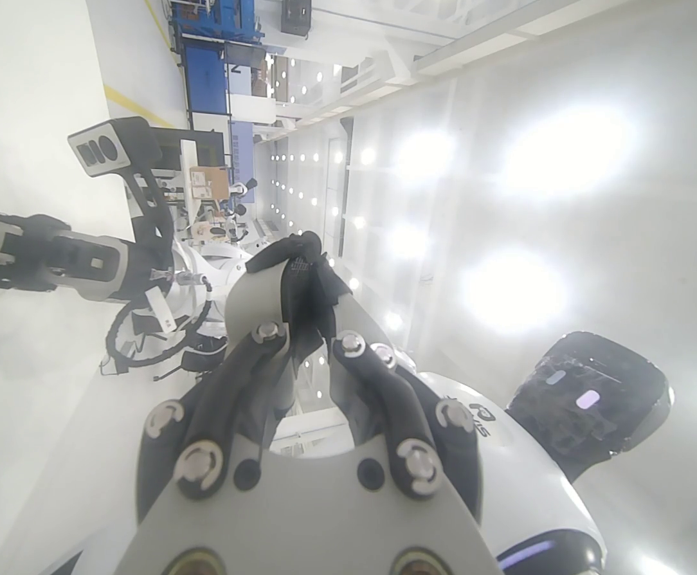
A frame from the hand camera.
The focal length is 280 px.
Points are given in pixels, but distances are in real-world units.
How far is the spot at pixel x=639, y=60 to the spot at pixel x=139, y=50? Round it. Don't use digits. Five hundred fourteen centimetres
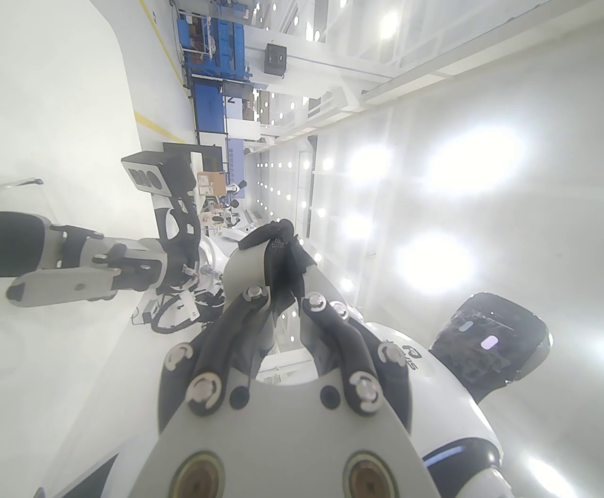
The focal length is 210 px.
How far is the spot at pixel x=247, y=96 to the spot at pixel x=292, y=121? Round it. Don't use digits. One hundred sixty-two centimetres
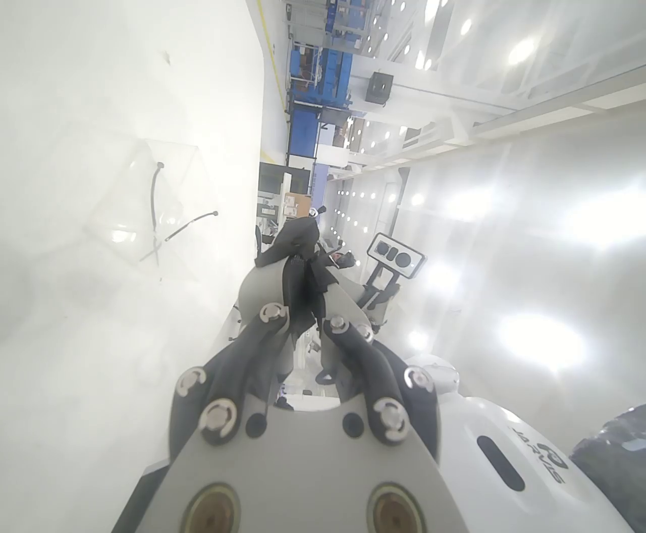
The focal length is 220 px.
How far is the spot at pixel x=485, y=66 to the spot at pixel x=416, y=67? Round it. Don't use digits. One hundred seventeen centimetres
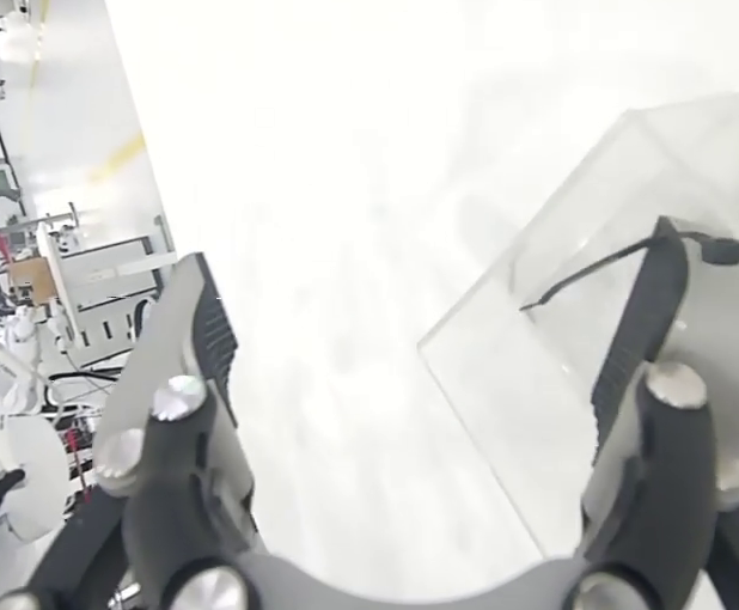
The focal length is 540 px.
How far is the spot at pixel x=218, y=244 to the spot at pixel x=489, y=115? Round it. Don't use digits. Twenty-nine centimetres
